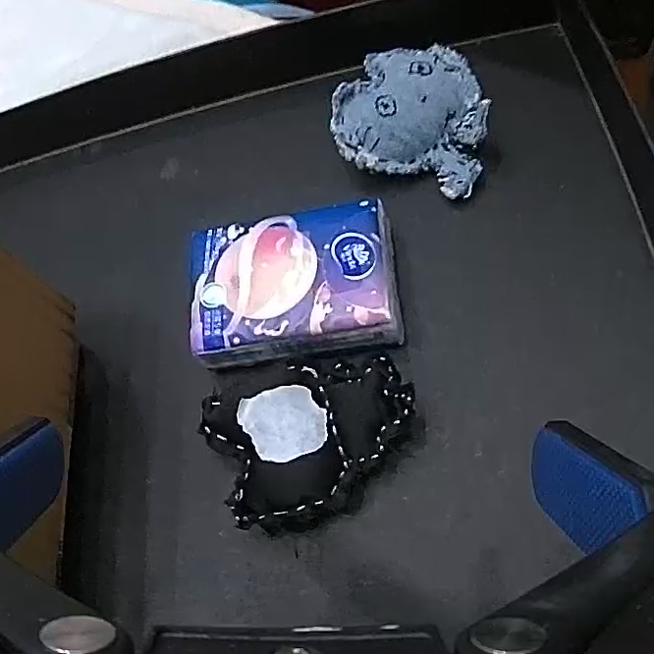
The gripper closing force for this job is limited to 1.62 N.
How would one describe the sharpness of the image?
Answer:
Somewhat soft and slightly grainy
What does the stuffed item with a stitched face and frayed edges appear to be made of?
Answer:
Denim-like fabric
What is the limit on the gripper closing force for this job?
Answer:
1.62 N
Does the grey denim plush at (x=408, y=121) measure wider than 1 inch across? Return a boolean.
Answer:
True
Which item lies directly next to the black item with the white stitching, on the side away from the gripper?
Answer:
A packet with a planet design lies next to it.
